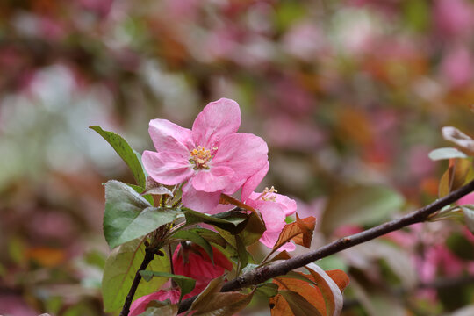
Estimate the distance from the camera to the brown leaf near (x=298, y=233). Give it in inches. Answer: 9.6
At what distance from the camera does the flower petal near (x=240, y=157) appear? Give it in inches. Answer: 9.7
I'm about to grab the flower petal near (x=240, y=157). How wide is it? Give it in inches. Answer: 0.6
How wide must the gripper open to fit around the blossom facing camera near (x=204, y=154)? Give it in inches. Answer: 1.6
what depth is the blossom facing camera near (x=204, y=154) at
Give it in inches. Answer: 9.8
